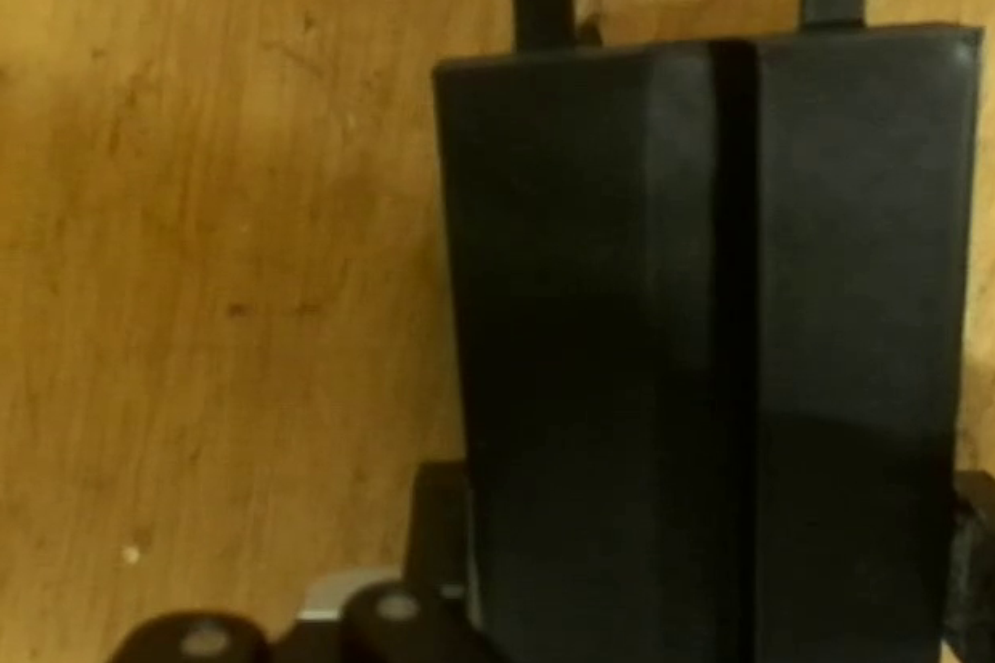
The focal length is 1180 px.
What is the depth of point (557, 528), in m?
0.160
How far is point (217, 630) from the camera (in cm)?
11.4
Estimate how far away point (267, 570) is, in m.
0.191
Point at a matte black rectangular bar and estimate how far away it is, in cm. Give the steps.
Pixel: (865, 90)
Opposite edges: (760, 403), (957, 405)
Apparent size = √((957 − 760)² + (405 − 403)²) = 197 px
Real size ≈ 2.5 cm
Depth = focal length × real size ÷ apparent size = 1180 × 2.5 ÷ 197 = 15.0 cm
